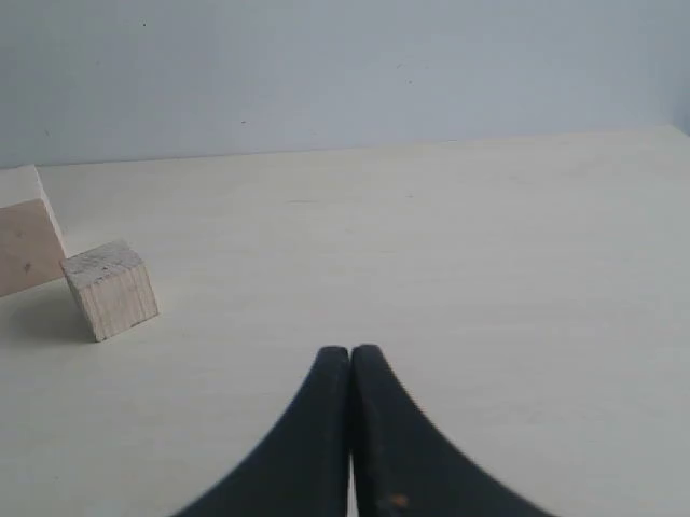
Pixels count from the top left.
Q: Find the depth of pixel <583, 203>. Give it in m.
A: 0.547
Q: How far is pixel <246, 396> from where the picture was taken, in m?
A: 0.354
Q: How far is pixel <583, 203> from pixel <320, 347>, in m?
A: 0.328
